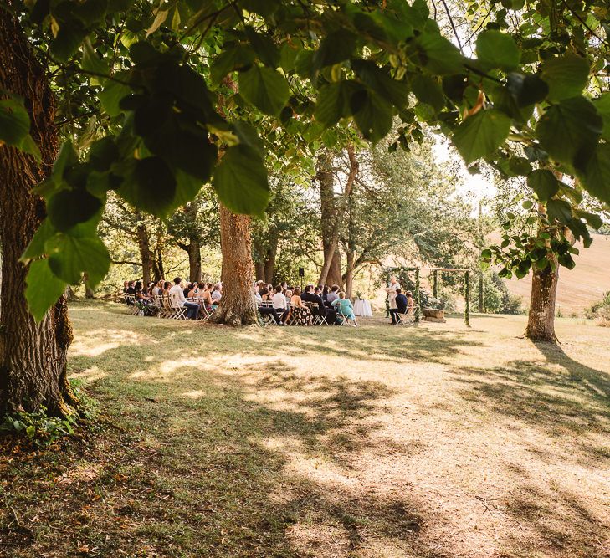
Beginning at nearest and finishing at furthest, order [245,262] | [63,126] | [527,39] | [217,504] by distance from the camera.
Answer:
[527,39] < [217,504] < [63,126] < [245,262]

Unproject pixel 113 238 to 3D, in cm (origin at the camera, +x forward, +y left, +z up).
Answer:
(3347, 1397, 293)

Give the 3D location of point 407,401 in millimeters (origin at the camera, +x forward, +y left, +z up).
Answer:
(7133, -1600, -1912)

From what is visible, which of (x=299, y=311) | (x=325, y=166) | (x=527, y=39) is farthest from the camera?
(x=325, y=166)

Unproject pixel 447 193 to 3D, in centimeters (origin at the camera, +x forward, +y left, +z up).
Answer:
(2920, -905, 543)

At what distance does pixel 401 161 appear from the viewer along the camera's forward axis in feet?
80.4

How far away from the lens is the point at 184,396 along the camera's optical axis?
6.71 metres

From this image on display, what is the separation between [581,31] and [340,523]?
3.69m

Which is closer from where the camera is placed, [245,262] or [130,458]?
[130,458]

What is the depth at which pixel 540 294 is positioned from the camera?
45.0 ft

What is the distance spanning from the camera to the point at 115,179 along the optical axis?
0.72 meters

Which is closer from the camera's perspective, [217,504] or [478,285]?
[217,504]

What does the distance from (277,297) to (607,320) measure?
58.2 ft

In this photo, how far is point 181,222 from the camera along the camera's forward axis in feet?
85.9

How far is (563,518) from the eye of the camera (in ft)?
13.4

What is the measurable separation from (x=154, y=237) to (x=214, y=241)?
313 inches

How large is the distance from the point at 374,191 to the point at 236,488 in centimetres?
2349

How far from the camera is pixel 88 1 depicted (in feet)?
3.41

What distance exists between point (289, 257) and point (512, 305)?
942 inches

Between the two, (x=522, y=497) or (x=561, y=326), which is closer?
(x=522, y=497)

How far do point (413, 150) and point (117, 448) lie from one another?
20820 millimetres

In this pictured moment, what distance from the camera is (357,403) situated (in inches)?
275

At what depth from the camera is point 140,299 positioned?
68.7 ft
